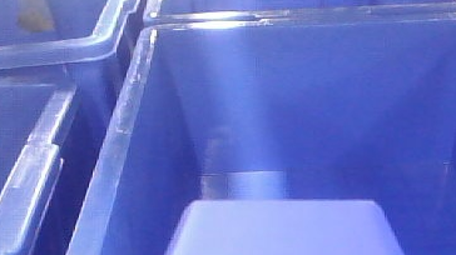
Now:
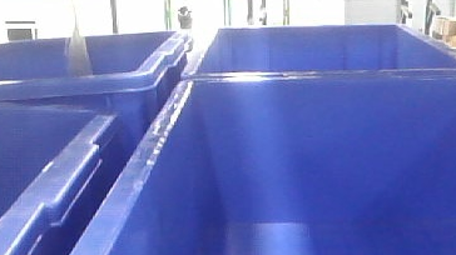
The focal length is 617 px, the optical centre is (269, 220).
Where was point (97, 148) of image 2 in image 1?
[57, 148]
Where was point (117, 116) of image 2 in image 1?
[77, 90]
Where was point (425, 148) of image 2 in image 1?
[405, 93]
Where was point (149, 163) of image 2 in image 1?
[114, 181]
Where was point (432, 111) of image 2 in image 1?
[414, 55]
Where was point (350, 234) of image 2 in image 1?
[327, 185]
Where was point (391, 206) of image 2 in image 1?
[370, 153]
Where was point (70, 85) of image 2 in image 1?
[23, 56]
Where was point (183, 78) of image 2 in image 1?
[146, 23]
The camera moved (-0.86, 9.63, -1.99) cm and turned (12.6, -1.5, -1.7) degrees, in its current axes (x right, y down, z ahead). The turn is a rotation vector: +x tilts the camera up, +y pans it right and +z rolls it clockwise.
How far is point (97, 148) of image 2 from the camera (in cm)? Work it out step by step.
Same point in image 1: (57, 148)
Lens distortion: small
Without the rotation = (57, 148) rotated by (-12.6, 1.5, 1.7) degrees = (76, 278)
Shift in y = 278 - 148 = 130 px
Pixels from centre = 278 - 220 = 58 px
Depth = (focal length * move down - pixels from centre * move ahead) / shift = (617 * 9.63 - 58 * (-1.99)) / 130 = (5941.71 - (-115.42)) / 130 = 6057.13 / 130 = 46.6 cm
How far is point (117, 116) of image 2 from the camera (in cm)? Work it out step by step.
Same point in image 1: (77, 90)
Lens distortion: small
Without the rotation = (77, 90) rotated by (-12.6, 1.5, 1.7) degrees = (101, 223)
Shift in y = 223 - 116 = 107 px
Pixels from centre = 223 - 220 = 3 px
Depth = (focal length * move down - pixels from centre * move ahead) / shift = (617 * 9.63 - 3 * (-1.99)) / 107 = (5941.71 - (-5.97)) / 107 = 5947.68 / 107 = 55.6 cm
